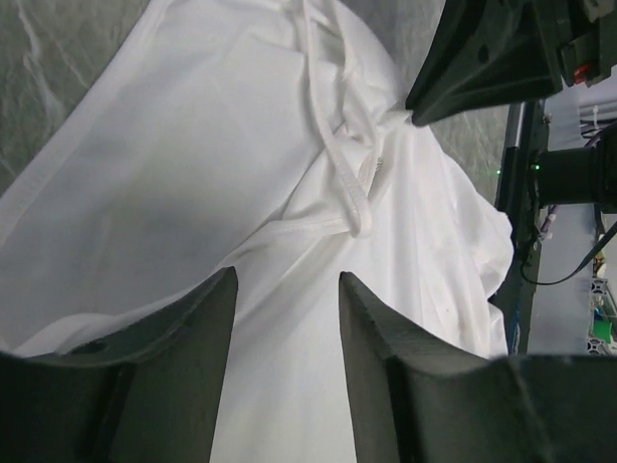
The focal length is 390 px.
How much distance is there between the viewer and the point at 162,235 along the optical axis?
14.9cm

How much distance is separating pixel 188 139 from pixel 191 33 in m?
0.043

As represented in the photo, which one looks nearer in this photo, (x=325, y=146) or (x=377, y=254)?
(x=325, y=146)

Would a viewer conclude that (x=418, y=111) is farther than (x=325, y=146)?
Yes

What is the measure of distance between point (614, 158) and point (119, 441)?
0.484 m

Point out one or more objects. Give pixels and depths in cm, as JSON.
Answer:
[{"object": "shoulder strap", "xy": [334, 151], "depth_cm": 20.7}]

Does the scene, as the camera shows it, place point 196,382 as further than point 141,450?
Yes

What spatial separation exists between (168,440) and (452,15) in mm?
214

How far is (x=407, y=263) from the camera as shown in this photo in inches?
10.68

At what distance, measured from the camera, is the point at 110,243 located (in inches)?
5.32

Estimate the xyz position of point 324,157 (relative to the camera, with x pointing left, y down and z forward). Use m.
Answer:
(-0.008, -0.040, 0.212)

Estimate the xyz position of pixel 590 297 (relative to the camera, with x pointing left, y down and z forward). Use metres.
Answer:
(-0.545, 0.128, 0.761)

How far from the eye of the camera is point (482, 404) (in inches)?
1.53

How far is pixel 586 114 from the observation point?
0.686 metres

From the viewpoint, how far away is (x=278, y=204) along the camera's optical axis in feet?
0.629

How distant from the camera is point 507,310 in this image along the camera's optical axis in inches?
16.44

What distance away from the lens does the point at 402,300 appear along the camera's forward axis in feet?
0.873

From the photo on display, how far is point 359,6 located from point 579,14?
0.404ft
